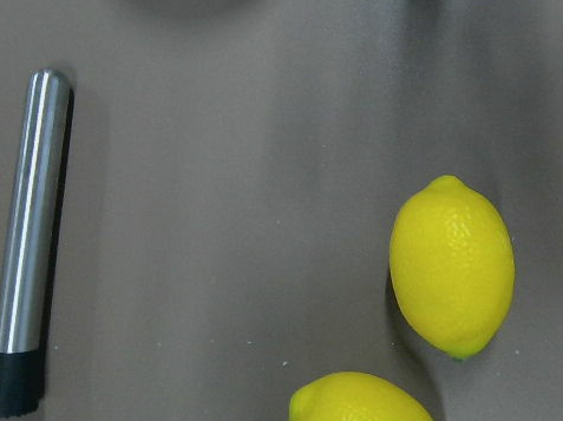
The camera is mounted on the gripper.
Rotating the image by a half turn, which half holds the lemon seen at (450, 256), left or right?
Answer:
Left.
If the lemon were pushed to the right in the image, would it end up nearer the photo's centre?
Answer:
No.
